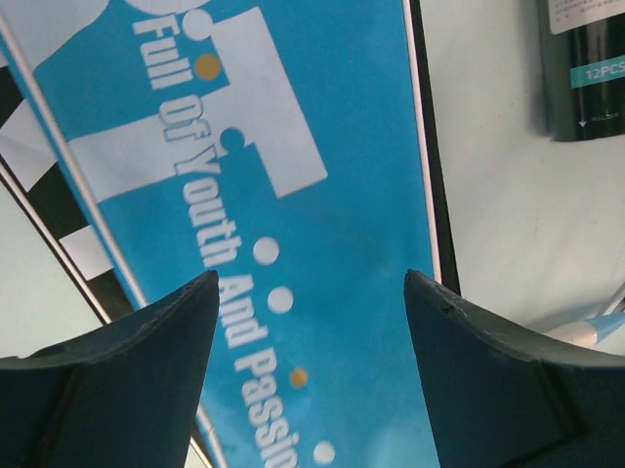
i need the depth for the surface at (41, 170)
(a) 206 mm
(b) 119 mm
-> (a) 206 mm
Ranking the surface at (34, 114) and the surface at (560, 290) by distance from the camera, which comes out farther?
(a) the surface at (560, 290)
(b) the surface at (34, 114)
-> (a) the surface at (560, 290)
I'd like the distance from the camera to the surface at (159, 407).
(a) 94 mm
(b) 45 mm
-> (a) 94 mm
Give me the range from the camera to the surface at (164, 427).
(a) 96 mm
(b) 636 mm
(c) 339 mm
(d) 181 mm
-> (a) 96 mm
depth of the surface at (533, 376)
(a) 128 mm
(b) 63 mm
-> (b) 63 mm
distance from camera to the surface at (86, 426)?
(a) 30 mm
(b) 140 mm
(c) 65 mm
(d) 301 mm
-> (c) 65 mm
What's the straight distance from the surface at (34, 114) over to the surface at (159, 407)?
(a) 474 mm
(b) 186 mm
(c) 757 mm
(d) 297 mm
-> (b) 186 mm
